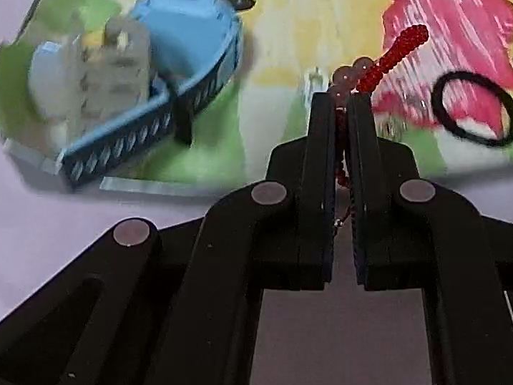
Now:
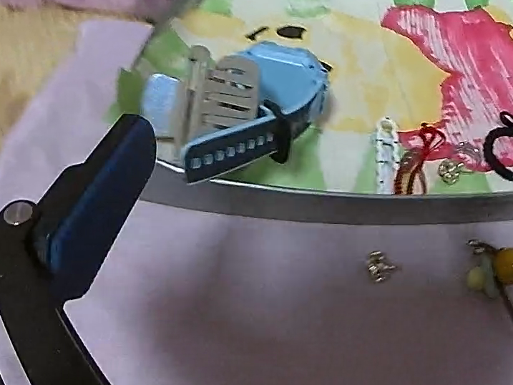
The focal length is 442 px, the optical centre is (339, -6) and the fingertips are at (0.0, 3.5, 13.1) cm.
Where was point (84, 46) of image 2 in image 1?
out of view
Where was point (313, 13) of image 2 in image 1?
out of view
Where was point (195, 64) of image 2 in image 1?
[71, 41]
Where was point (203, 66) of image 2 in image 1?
[76, 46]
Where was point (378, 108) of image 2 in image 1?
[308, 50]
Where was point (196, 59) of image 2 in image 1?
[70, 36]
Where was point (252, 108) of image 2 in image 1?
[141, 89]
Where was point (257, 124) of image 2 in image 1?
[145, 113]
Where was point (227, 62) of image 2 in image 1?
[116, 24]
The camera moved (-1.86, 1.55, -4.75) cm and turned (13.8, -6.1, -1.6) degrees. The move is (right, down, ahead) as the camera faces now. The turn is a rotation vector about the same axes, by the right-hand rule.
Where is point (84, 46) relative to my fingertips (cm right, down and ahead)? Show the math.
In image 1: out of view, so can't triangulate
Estimated depth: about 27.6 cm
Right of the camera: about -18.2 cm
Down from the camera: about 3.7 cm
Offset = (right, down, depth) - fingertips = (-18.2, 3.7, 27.6) - (0.0, 3.5, 13.1) = (-18.2, 0.2, 14.5) cm
Between the fingers? no
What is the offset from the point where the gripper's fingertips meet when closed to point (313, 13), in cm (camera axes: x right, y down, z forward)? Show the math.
In image 1: out of view, so can't triangulate
Estimated depth: about 37.7 cm
Right of the camera = (x - centre x) * depth / focal length = (313 - 339) * 37.7 / 442 = -2.2 cm
Down from the camera = (y - centre y) * depth / focal length = (13 - (-6)) * 37.7 / 442 = 1.6 cm
Offset = (right, down, depth) - fingertips = (-2.2, 1.6, 37.7) - (0.0, 3.5, 13.1) = (-2.2, -1.9, 24.6) cm
Between the fingers? no
